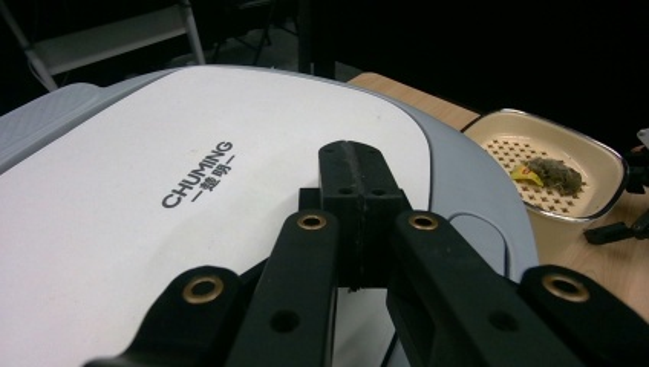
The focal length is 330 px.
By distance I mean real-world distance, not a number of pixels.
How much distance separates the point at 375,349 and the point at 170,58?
245.1 cm

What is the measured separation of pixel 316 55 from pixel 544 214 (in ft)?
4.838

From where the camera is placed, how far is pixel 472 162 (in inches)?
5.22

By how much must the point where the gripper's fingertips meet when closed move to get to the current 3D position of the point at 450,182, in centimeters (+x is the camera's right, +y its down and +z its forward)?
(4.2, 0.4, 1.4)

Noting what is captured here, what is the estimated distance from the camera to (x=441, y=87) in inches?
51.96

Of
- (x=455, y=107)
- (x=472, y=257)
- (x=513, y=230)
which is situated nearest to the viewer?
(x=472, y=257)

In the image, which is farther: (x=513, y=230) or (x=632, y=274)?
(x=632, y=274)

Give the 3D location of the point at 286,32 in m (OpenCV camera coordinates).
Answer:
(-0.276, -1.107, 2.426)

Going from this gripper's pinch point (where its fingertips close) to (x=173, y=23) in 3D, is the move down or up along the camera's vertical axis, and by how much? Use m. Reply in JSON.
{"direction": "up", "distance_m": 0.893}

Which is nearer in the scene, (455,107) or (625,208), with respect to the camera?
(625,208)

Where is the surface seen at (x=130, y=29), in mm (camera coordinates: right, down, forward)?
(-1003, -798, 1705)

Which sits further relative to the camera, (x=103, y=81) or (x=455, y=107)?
(x=103, y=81)

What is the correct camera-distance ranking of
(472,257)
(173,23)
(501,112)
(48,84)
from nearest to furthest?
1. (472,257)
2. (501,112)
3. (48,84)
4. (173,23)

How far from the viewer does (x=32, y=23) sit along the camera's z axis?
59.35 inches

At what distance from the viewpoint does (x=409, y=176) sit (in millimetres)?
119

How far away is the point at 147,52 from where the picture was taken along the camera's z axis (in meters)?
2.035

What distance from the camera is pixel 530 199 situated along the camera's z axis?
1.048 feet

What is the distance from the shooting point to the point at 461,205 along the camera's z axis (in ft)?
0.376

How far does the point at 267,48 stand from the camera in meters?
2.270

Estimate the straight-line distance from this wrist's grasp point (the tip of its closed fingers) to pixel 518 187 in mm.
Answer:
285

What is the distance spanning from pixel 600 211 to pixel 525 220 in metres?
0.213

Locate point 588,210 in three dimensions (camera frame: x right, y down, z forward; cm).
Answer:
(23.7, 2.4, 29.6)

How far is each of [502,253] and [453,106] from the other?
1.864 ft

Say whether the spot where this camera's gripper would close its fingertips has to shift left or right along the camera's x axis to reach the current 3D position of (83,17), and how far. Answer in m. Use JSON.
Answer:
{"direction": "left", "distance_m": 1.199}

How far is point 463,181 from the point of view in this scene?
0.406 ft

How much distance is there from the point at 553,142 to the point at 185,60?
90.18 inches

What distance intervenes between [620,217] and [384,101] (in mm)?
424
